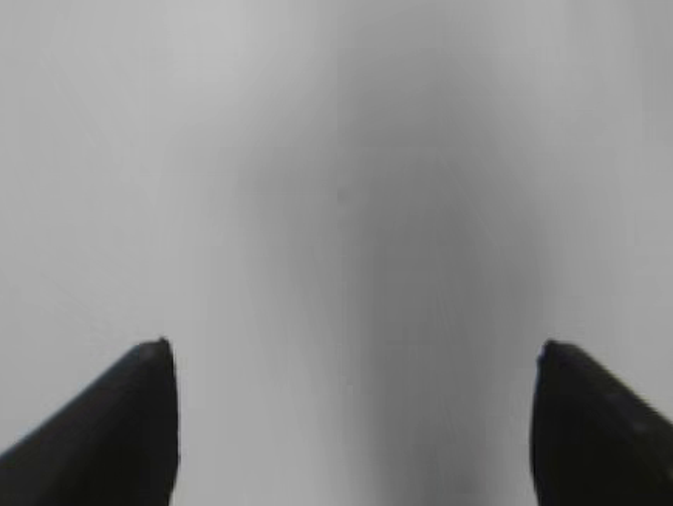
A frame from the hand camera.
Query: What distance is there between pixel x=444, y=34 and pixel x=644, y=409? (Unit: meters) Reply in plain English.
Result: The Euclidean distance from pixel x=444, y=34 to pixel x=644, y=409 measures 0.233 meters.
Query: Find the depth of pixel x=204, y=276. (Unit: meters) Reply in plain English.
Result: The distance from the camera to pixel x=204, y=276 is 0.316 meters.
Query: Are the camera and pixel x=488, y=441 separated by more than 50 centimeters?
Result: Nope.
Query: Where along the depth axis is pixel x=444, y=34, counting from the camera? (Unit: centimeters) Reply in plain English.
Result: The distance from the camera to pixel x=444, y=34 is 30.4 centimeters.
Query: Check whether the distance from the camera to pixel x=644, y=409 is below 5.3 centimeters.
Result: Nope.
